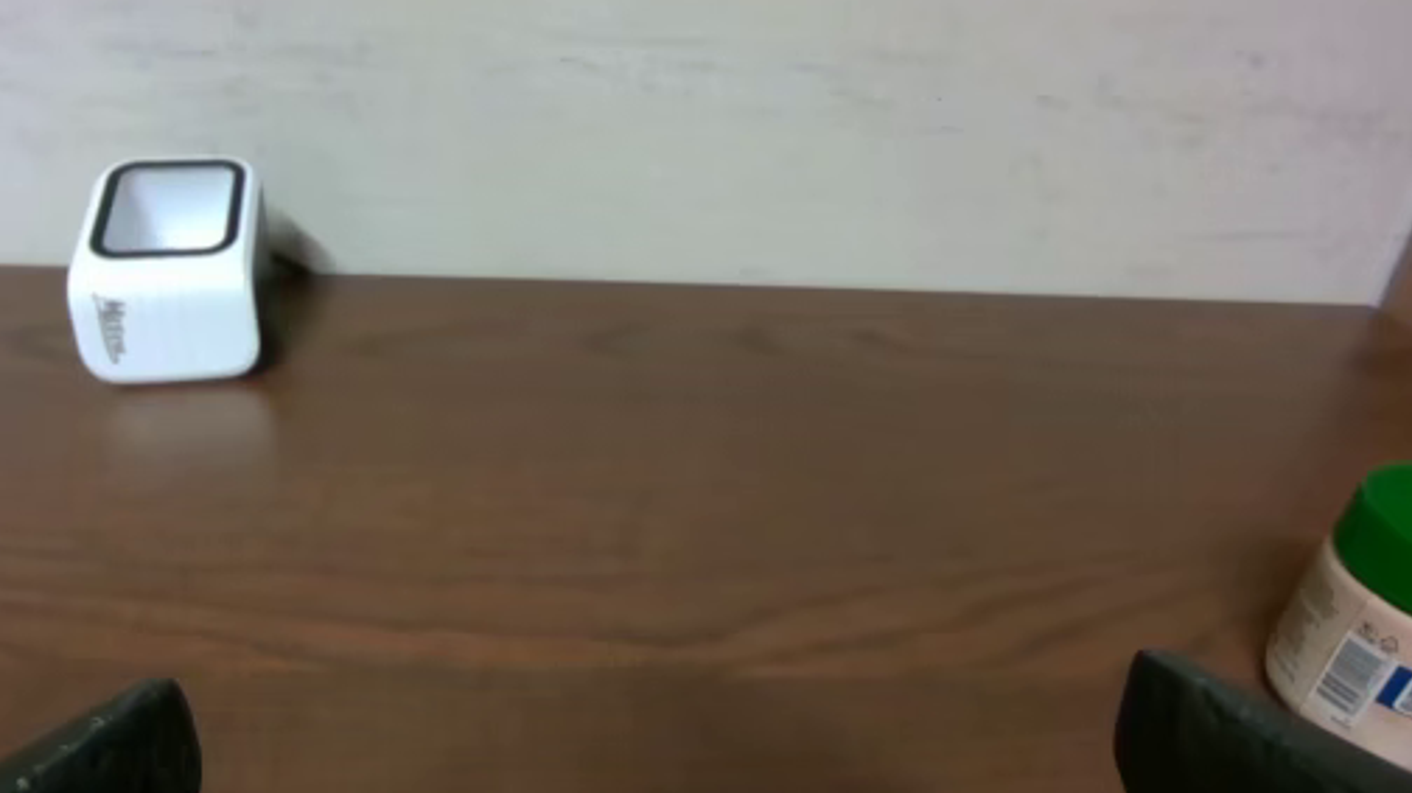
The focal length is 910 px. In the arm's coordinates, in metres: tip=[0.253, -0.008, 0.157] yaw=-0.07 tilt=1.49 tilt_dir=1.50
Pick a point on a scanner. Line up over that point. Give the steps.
Scanner: at (175, 273)
Where the gripper would land: below the image
Error right in the image ≈ -0.232 m
Error up in the image ≈ 0.359 m
Image right, in the arm's axes = (cos(yaw), sin(yaw)) = (cos(-0.07), sin(-0.07)) = (0.998, -0.070)
Image up, in the arm's axes = (-sin(yaw), cos(yaw)) = (0.070, 0.998)
Move = error right · image right + error up · image up = -0.232 · (0.998, -0.070) + 0.359 · (0.070, 0.998) = (-0.206, 0.375) m
Target = tip + move = (0.253, -0.008) + (-0.206, 0.375) = (0.047, 0.367) m
Length of the move = √((-0.206)² + 0.375²) = 0.428 m
Lined up already (within 0.02 m)? 0.428 ≥ 0.02, so no
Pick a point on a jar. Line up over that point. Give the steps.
Jar: at (1407, 615)
Where the gripper would land: below the image
Error right in the image ≈ 0.230 m
Error up in the image ≈ 0.140 m
Image right, in the arm's axes = (cos(yaw), sin(yaw)) = (cos(-0.07), sin(-0.07)) = (0.998, -0.070)
Image up, in the arm's axes = (-sin(yaw), cos(yaw)) = (0.070, 0.998)
Move = error right · image right + error up · image up = 0.230 · (0.998, -0.070) + 0.140 · (0.070, 0.998) = (0.239, 0.124) m
Target = tip + move = (0.253, -0.008) + (0.239, 0.124) = (0.492, 0.116) m
Length of the move = √(0.239² + 0.124²) = 0.269 m
Lined up already (within 0.02 m)? 0.269 ≥ 0.02, so no
